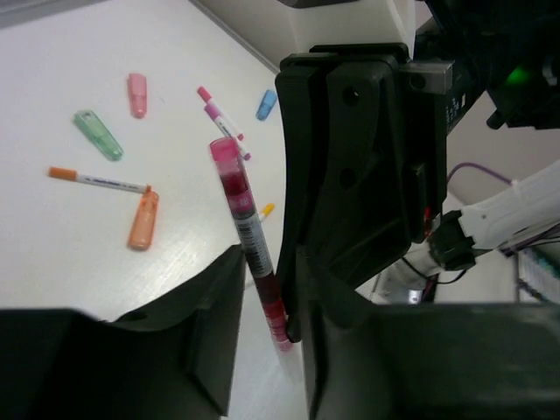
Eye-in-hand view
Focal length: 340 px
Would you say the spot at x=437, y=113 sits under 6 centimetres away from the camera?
No.
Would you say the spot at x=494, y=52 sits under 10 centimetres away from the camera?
No.
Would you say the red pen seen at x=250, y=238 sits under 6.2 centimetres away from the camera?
No.
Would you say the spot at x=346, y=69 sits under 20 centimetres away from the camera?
Yes.
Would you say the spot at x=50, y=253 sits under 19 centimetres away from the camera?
No.
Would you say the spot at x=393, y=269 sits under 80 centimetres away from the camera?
Yes.
